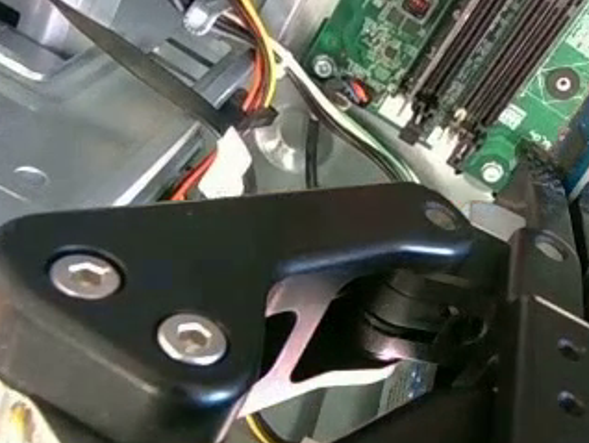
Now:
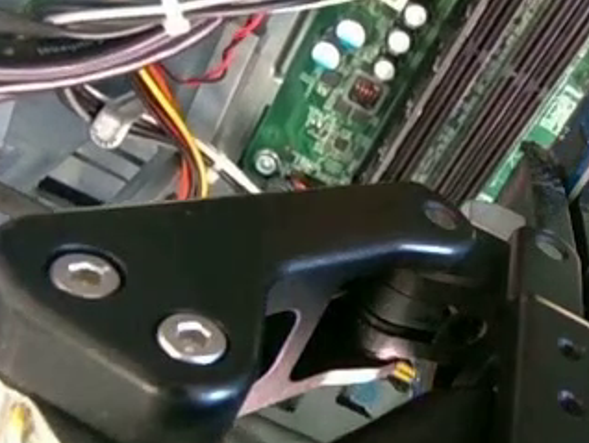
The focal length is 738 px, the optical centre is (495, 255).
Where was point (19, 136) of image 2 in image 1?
[127, 16]
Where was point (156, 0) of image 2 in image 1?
out of view
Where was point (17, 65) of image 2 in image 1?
out of view
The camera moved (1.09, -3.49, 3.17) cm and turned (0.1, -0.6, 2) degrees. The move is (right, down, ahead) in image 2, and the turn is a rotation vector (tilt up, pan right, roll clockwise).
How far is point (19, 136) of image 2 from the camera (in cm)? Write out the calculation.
In image 1: (127, 16)
Lens distortion: too large to triangulate
Depth by eye: about 18.5 cm
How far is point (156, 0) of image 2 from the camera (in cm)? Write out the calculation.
In image 1: out of view, so can't triangulate
Depth by eye: about 13.8 cm
